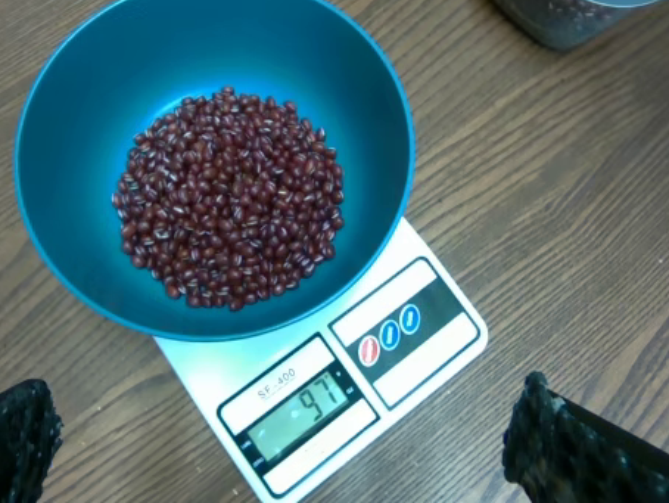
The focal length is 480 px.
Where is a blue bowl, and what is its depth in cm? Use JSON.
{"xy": [202, 33], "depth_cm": 24.7}
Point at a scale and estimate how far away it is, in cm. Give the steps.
Position in the image: (299, 390)
Edge pixels: (212, 430), (447, 272)
Size in pixels = sqrt((447 - 212)^2 + (430 - 272)^2) = 283 px
True size: about 15.4 cm
Distance from the camera = focal length * true size / size in pixels = 480 * 15.4 / 283 = 26.1 cm
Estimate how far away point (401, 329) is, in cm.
26.3
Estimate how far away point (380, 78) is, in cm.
21.7
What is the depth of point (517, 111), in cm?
32.3
